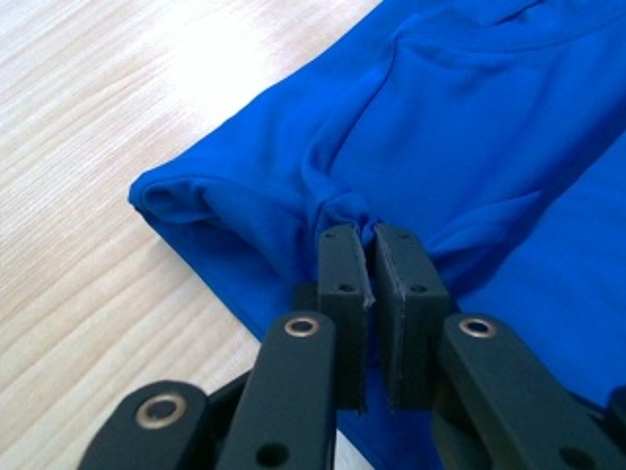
### Which is the far one, the spot at pixel (22, 230) or the spot at pixel (386, 192)?
The spot at pixel (22, 230), by depth.

### Give me the range from the camera to the spot at pixel (400, 67). (Unit: mm)
Looks like 165 mm.

### Give the depth of the spot at pixel (341, 187) relative to the camera. (Unit: mm)
Roughly 135 mm from the viewpoint.

### What's the depth to the spot at pixel (480, 249), in mm?
Estimated at 100 mm.

### How far from the camera would you say the spot at pixel (251, 267) is, in mm?
Roughly 124 mm from the viewpoint.

### How much distance separates the camera from the spot at pixel (544, 110), in mm?
Close to 130 mm.

